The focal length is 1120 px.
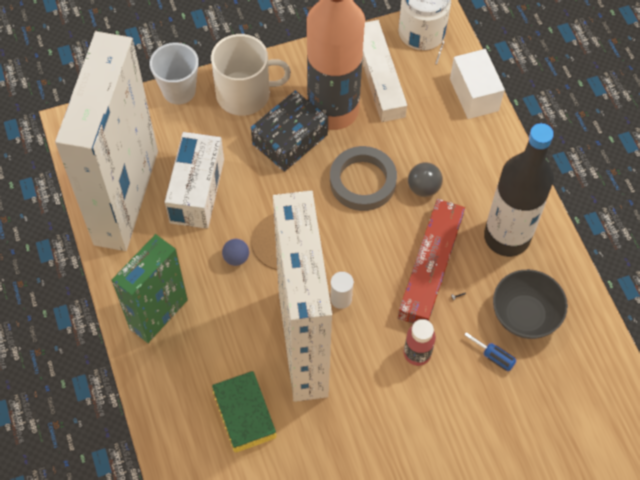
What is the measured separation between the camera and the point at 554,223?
1803mm

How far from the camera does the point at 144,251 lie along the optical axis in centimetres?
157.5

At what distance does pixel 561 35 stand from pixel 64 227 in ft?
4.771

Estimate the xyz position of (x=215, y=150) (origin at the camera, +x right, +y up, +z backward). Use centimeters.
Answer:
(-16.6, 14.2, -178.0)

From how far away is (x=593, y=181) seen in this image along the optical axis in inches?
114.79

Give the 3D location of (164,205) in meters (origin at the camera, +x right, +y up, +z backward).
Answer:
(-0.251, 0.056, -1.813)

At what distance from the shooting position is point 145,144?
69.70 inches

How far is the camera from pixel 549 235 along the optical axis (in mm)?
1793

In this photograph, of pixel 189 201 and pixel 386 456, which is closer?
pixel 386 456

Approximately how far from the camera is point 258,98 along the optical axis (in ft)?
6.126

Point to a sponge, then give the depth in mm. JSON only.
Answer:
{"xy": [244, 411], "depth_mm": 1623}

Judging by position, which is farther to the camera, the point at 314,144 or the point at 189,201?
the point at 314,144

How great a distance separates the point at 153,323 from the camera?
167.1 cm

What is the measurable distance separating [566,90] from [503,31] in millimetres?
252

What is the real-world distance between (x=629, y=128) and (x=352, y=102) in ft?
4.580

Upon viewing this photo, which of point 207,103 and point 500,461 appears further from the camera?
point 207,103

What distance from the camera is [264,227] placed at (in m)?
1.791

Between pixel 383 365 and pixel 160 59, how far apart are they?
635 mm
